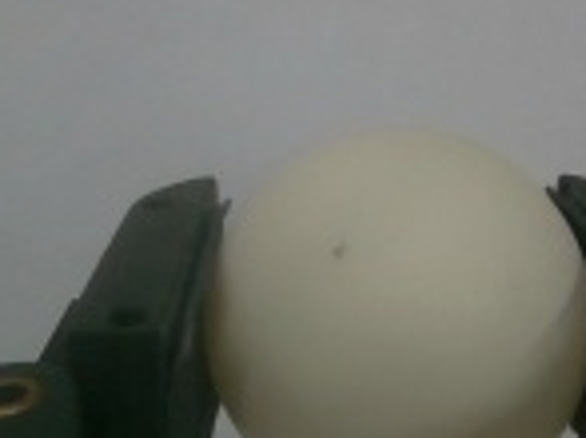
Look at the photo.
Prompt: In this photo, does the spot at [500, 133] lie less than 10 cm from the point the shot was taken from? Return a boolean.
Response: false

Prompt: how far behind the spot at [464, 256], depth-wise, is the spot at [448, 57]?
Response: 13.6 cm farther.

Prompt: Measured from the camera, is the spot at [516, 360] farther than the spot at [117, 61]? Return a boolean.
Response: false

